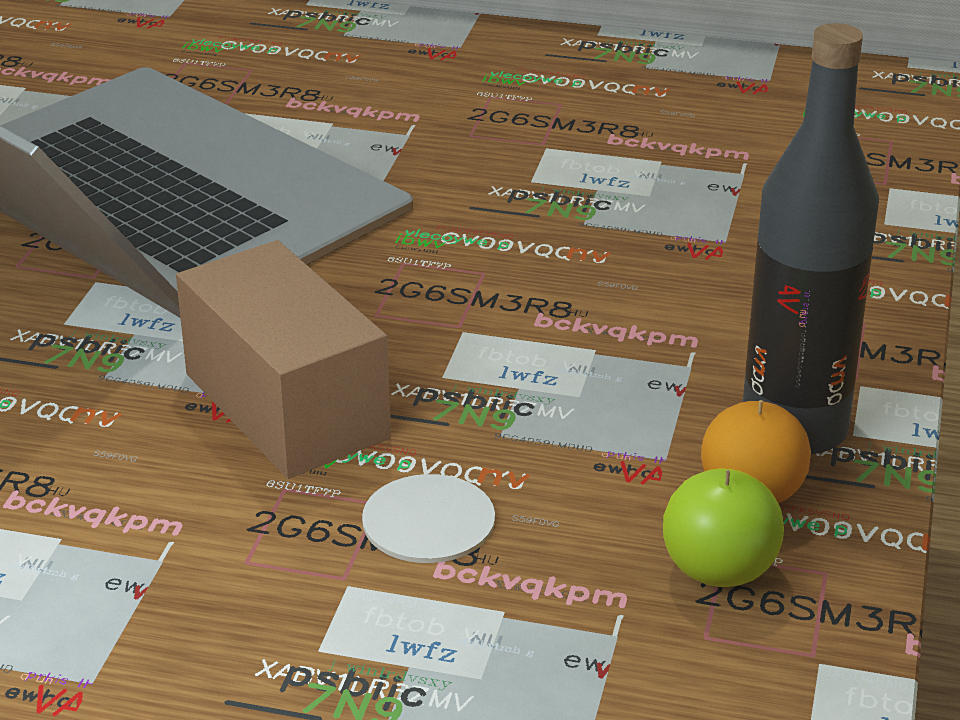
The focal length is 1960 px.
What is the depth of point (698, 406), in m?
1.406
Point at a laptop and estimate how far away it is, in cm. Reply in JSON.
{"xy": [177, 183], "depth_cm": 164.9}
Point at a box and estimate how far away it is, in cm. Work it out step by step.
Pixel: (285, 357)
Edges: (200, 265), (373, 444)
Size in the image = √((373 − 200)² + (444 − 265)²) = 249 px
Physical size ≈ 18.0 cm
Depth = focal length × physical size ÷ size in the image = 1960 × 18.0 ÷ 249 = 141.7 cm
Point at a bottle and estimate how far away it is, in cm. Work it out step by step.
Pixel: (815, 254)
Edges: (759, 229), (872, 244)
Size in the image = √((872 − 759)² + (244 − 229)²) = 114 px
Physical size ≈ 7.4 cm
Depth = focal length × physical size ÷ size in the image = 1960 × 7.4 ÷ 114 = 127.2 cm
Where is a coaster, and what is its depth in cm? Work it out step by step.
Pixel: (428, 518)
Edges: (362, 518), (494, 518)
Size in the image = 494 − 362 = 132 px
Physical size ≈ 8.7 cm
Depth = focal length × physical size ÷ size in the image = 1960 × 8.7 ÷ 132 = 129.2 cm
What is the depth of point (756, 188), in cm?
166.5
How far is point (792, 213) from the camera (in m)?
1.259
